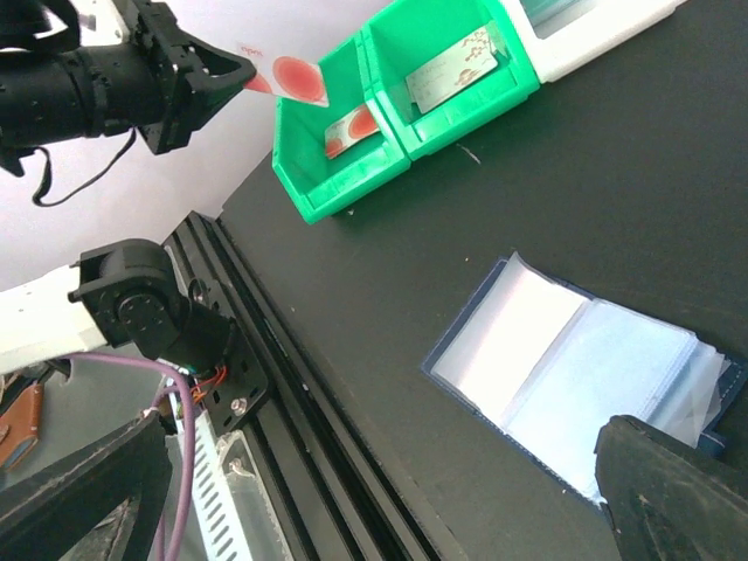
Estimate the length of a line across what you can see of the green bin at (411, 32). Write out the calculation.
Real span ≈ 12.0 cm
Edges: (376, 98), (511, 24)
Apparent span = √((511 − 376)² + (98 − 24)²) = 154 px
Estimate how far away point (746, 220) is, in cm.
25.2
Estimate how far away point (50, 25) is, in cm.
27.1
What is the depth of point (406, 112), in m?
0.436
